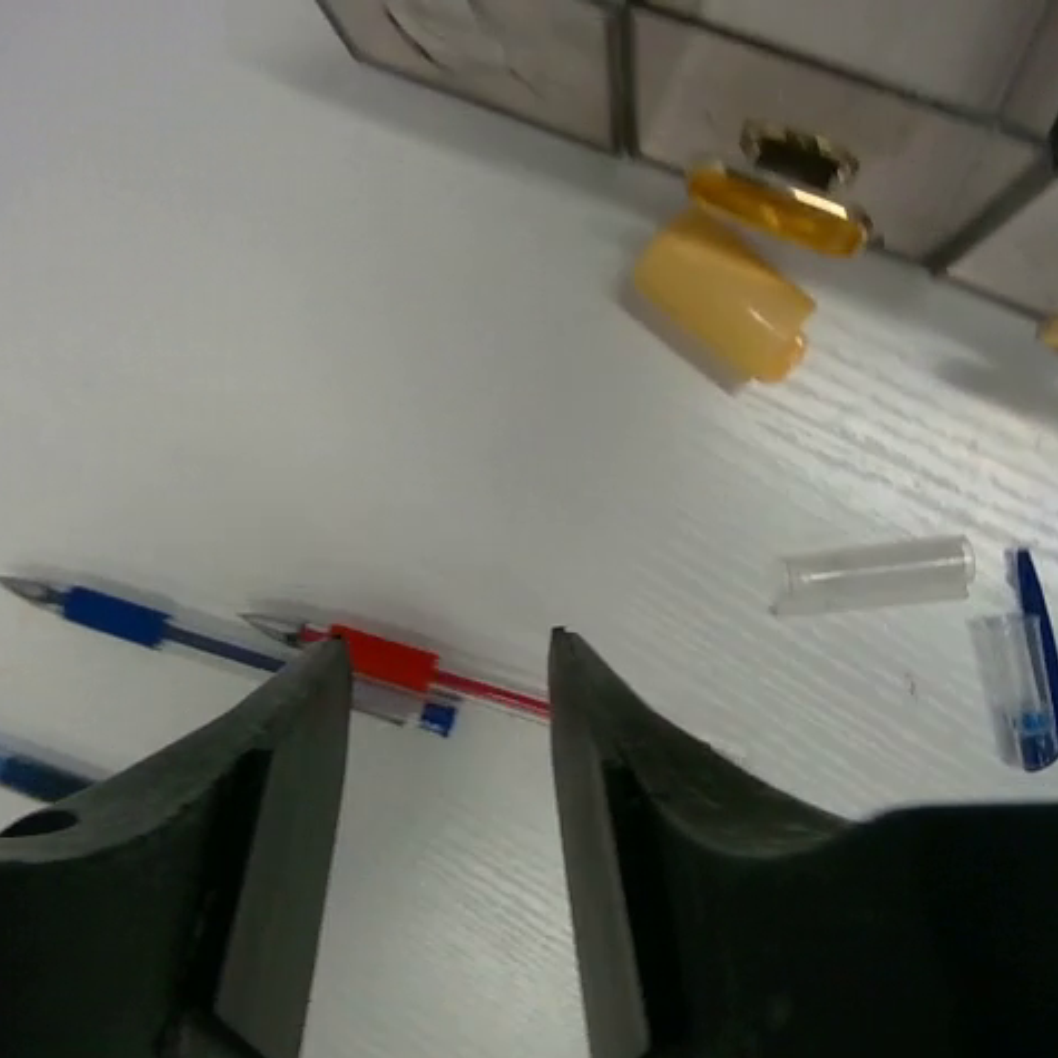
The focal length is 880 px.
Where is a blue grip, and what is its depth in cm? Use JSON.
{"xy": [121, 618], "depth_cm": 23.8}
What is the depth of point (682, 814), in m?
0.074
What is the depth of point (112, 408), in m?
0.246
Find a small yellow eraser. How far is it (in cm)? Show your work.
Pixel: (700, 272)
Endpoints: (656, 240), (800, 359)
Size in pixels = √((800 − 656)² + (359 − 240)²) = 187 px
Real size ≈ 4.4 cm
Distance = focal length × real size ÷ size in pixels = 880 × 4.4 ÷ 187 = 20.7 cm
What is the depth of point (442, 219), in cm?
23.0
